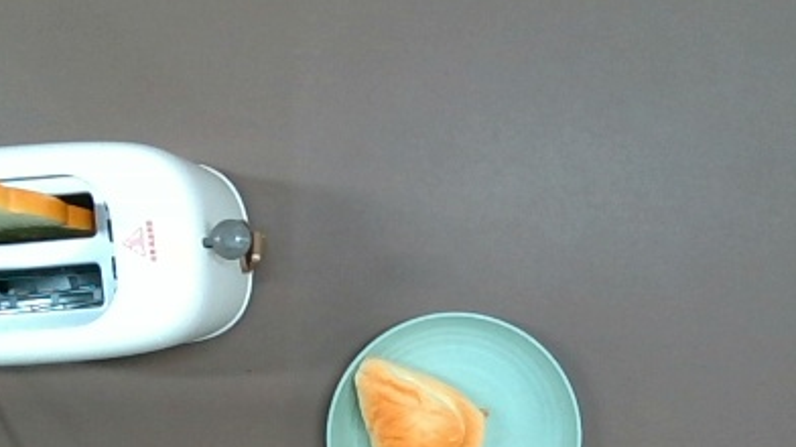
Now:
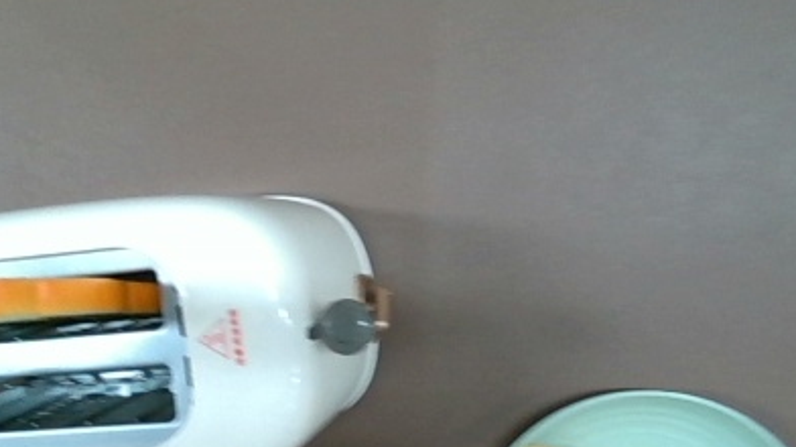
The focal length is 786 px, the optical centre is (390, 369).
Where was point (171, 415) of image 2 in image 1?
[99, 301]
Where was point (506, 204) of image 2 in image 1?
[353, 174]
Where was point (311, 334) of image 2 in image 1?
[206, 244]
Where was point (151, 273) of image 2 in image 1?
[88, 195]
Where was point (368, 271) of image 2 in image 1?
[246, 219]
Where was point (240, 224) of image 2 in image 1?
[155, 162]
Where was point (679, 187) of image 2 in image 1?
[477, 167]
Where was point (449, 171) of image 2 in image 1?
[310, 148]
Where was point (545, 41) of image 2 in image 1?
[381, 55]
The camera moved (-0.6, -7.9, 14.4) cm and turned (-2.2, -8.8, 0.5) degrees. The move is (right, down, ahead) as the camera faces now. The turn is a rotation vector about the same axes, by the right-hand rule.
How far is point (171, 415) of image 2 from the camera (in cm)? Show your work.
Match in image 1: (99, 301)
Lens distortion: small
Without the rotation = (99, 301) rotated by (2.2, 8.8, -0.5) degrees = (228, 276)
Parallax in y = 276 - 415 = -139 px
Pixels from centre = 276 - 369 = -93 px
Depth = (focal length * move down - pixels from centre * move ahead) / parallax = (786 * (-7.9) - (-93) * 14.4) / (-139) = (-6209.4 - (-1339.2)) / (-139) = -4870.2 / (-139) = 35.0 cm
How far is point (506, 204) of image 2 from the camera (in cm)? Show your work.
Match in image 1: (353, 174)
Lens distortion: small
Without the rotation = (353, 174) rotated by (2.2, 8.8, -0.5) degrees = (472, 140)
Parallax in y = 140 - 204 = -64 px
Pixels from centre = 140 - 369 = -229 px
Depth = (focal length * move down - pixels from centre * move ahead) / parallax = (786 * (-7.9) - (-229) * 14.4) / (-64) = (-6209.4 - (-3297.6)) / (-64) = -2911.8 / (-64) = 45.5 cm
